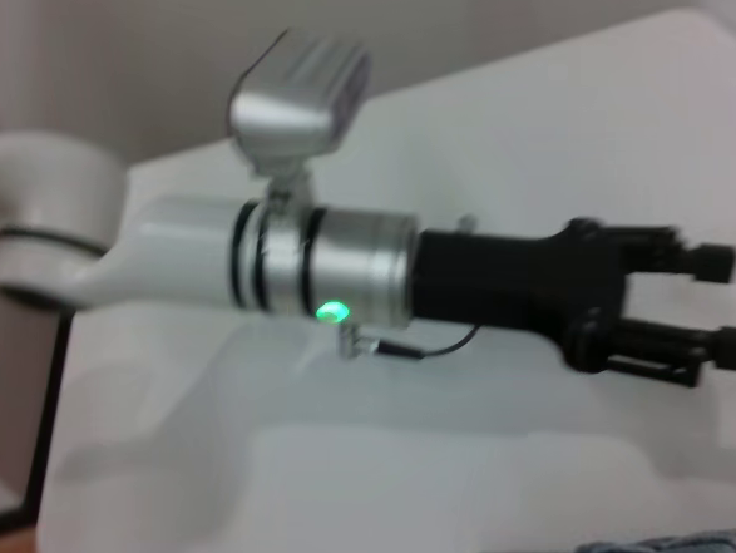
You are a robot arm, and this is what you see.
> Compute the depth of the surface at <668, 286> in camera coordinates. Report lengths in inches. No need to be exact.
18 in
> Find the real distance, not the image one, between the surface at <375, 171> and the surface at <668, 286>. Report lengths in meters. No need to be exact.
0.25 m
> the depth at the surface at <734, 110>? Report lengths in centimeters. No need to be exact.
57 cm
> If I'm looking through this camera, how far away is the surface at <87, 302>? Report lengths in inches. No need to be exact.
14 in
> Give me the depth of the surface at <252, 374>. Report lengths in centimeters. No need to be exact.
49 cm
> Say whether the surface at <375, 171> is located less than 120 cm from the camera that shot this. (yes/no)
yes
